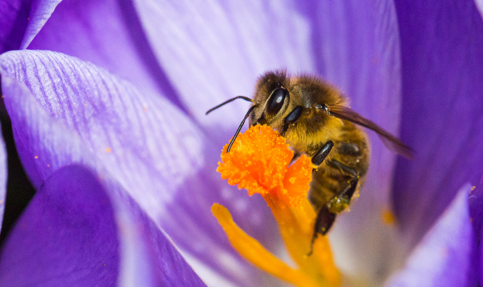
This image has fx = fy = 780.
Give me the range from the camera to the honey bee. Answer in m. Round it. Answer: 0.05
